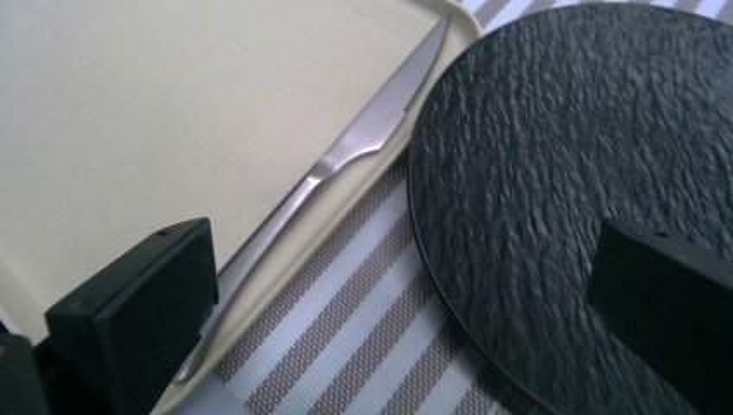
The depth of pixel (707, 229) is six inches.
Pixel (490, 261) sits six inches from the camera.
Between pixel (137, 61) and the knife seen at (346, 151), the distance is six inches.
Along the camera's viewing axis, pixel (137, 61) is nine inches out.
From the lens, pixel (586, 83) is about seven inches away.
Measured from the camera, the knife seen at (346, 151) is eight inches away.
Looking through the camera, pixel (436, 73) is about eight inches away.
